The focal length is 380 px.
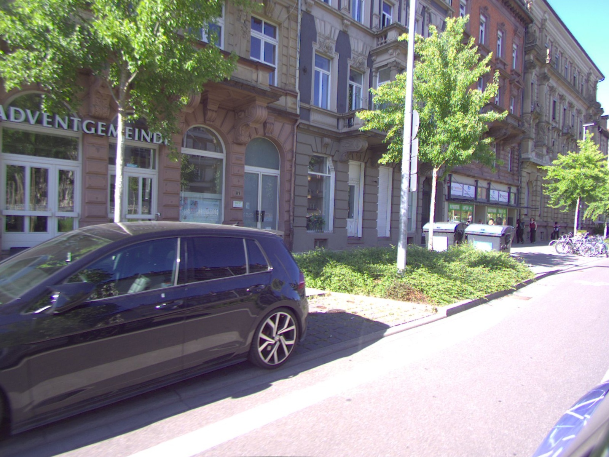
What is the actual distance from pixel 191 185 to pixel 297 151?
4.37 metres

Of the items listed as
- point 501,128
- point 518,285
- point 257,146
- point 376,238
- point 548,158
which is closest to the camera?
point 518,285

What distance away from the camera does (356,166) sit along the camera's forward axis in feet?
57.2

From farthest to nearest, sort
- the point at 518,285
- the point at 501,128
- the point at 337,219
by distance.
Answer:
the point at 501,128 > the point at 337,219 > the point at 518,285

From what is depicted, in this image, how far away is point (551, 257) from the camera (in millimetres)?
17486

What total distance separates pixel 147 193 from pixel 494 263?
10.4 meters

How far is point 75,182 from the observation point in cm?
941

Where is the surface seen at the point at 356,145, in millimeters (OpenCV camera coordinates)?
(2091, -3230, 15435)

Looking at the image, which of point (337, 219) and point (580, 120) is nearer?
point (337, 219)

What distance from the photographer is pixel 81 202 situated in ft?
31.0

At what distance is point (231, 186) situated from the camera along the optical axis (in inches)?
487

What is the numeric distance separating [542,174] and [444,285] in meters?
31.8

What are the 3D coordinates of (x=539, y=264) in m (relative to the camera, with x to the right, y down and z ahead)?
(8.53, 1.25, 14.55)

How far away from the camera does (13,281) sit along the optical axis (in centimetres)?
256

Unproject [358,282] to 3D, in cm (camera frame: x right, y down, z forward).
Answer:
(110, 108, 798)

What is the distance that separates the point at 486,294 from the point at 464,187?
17.6m

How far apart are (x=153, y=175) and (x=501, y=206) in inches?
992

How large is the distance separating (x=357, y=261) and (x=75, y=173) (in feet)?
24.5

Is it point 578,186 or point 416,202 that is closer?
point 416,202

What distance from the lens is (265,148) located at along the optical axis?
1368 cm

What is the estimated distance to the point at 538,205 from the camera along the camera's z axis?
98.2 feet

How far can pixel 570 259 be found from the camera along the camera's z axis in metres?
17.2

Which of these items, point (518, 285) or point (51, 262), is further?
point (518, 285)
